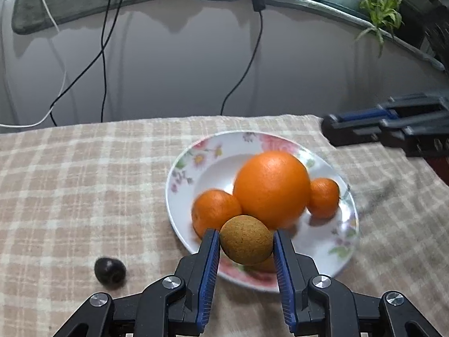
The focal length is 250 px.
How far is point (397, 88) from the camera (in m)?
0.630
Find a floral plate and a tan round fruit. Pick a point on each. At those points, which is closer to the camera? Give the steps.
Floral plate: at (210, 164), depth ~ 24.2 cm
Tan round fruit: at (245, 239), depth ~ 11.1 cm
Compare the depths: 11.1 < 24.2
Closer to the camera: tan round fruit
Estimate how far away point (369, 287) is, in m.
0.193
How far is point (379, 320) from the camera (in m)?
0.061
